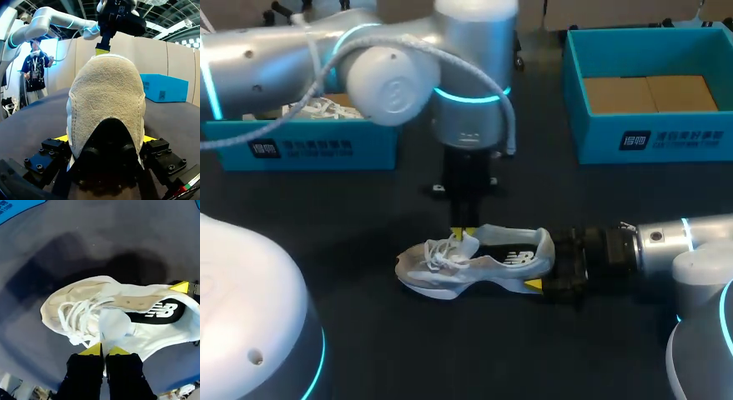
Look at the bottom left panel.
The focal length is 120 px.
Depth to pixel x=26, y=284, please.
24.0 cm
Which is at less depth: pixel x=101, y=273 or pixel x=172, y=285?
Pixel x=172, y=285
Measure pixel x=89, y=208 to pixel x=172, y=285, straight line.
23.0 cm
What's the camera's distance to pixel x=132, y=215?
18.3 cm
What's the distance to pixel x=71, y=227 from the camera position?
20.2 cm
